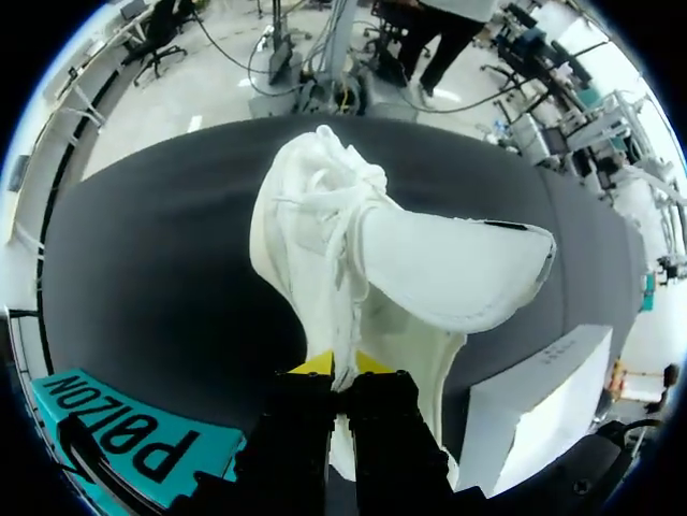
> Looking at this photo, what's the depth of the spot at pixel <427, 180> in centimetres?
26.8 cm
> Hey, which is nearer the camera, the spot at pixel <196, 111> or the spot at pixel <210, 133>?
the spot at pixel <210, 133>
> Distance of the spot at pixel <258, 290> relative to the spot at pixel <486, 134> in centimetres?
186.7 cm
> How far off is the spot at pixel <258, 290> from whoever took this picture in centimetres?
22.4 cm
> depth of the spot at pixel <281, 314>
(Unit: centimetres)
22.4 cm
